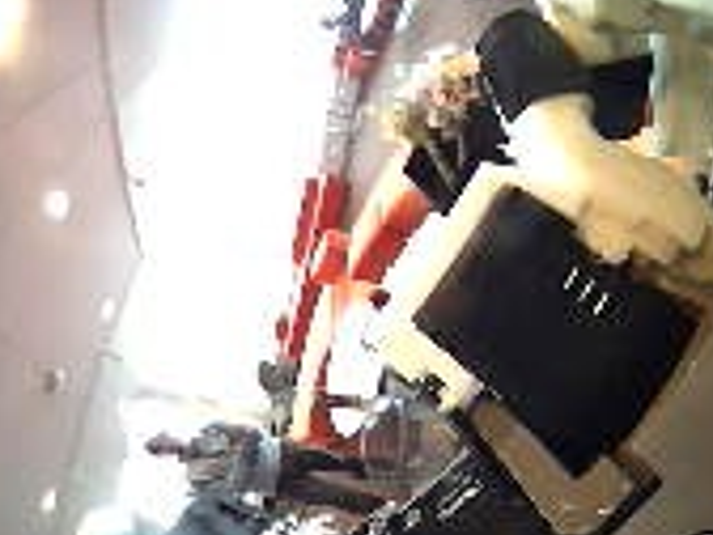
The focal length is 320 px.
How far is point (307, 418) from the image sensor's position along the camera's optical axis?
2.67m

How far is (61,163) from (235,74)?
123.93 inches

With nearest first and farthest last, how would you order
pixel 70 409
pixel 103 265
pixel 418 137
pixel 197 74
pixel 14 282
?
pixel 418 137, pixel 14 282, pixel 70 409, pixel 103 265, pixel 197 74

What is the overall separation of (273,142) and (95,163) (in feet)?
8.70

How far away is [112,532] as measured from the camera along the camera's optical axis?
250mm

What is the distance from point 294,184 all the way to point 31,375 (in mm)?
4133

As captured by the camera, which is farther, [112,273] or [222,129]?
[222,129]

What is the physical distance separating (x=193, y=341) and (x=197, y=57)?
14.357 feet

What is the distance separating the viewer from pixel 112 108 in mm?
2425

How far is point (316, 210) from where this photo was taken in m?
4.63

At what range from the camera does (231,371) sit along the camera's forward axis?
4.63 meters

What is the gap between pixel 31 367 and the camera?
1.55 metres

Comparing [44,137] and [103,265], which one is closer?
[44,137]

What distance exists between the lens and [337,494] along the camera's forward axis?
1549 millimetres

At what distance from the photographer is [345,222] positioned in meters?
4.59

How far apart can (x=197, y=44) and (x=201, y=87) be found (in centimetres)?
70.3

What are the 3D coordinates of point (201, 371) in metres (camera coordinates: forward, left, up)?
(4.450, 2.408, -1.615)

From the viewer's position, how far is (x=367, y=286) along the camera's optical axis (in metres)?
2.17

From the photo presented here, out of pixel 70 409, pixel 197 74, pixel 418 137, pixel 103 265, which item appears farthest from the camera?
pixel 197 74

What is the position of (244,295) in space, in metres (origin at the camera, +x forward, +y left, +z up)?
(4.661, 1.698, -0.396)

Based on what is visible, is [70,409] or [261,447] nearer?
[261,447]

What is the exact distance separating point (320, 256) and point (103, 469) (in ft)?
12.00

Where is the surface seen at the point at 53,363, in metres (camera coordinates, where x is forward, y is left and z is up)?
(1.844, 2.539, -0.736)
